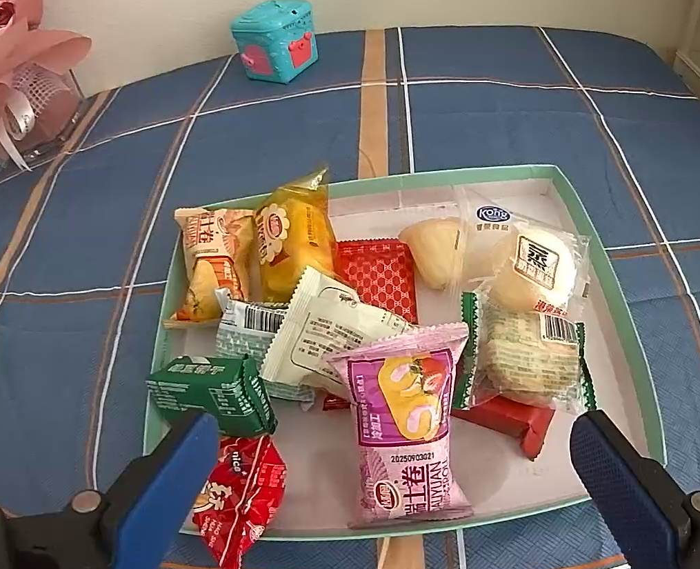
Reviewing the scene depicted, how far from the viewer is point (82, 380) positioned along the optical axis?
0.283 metres

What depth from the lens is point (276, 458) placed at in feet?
0.632

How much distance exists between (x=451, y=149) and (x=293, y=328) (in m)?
0.227

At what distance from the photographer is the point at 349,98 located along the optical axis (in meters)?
0.416

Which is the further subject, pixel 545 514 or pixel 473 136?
pixel 473 136

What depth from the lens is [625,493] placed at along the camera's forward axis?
6.7cm

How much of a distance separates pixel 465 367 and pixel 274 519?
5.49 inches

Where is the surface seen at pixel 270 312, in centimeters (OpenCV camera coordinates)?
(-4.4, 1.5, 23.1)

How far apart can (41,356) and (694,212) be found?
23.56 inches

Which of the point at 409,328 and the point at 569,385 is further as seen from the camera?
the point at 409,328

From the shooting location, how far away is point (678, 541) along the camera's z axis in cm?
4.7

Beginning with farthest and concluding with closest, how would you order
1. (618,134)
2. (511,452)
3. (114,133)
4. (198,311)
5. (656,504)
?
(114,133)
(618,134)
(198,311)
(511,452)
(656,504)

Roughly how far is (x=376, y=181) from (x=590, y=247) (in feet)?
0.528

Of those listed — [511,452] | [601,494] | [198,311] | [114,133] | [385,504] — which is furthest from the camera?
[114,133]

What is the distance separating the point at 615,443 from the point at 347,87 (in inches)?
17.15

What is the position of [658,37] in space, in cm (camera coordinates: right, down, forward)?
(47.5, -39.6, 45.0)

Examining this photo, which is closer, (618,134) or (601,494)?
(601,494)

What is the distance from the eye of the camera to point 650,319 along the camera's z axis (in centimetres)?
24.2

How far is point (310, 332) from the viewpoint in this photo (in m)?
0.221

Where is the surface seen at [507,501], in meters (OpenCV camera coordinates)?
(0.085, 0.121, 0.202)

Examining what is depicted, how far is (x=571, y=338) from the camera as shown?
20.4 centimetres

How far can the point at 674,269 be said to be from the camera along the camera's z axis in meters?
0.258

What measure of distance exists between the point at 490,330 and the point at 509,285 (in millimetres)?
31
